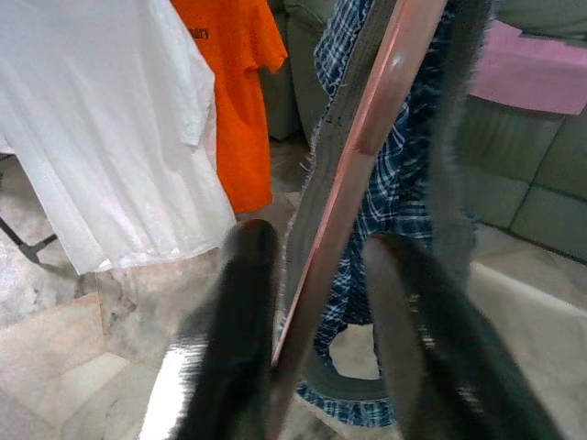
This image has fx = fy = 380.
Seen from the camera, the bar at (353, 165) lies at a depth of 0.091 meters.
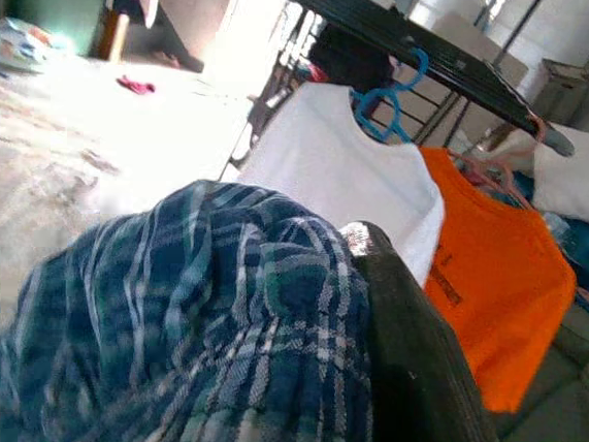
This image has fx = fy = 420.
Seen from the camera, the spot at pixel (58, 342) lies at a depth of 0.113 meters.
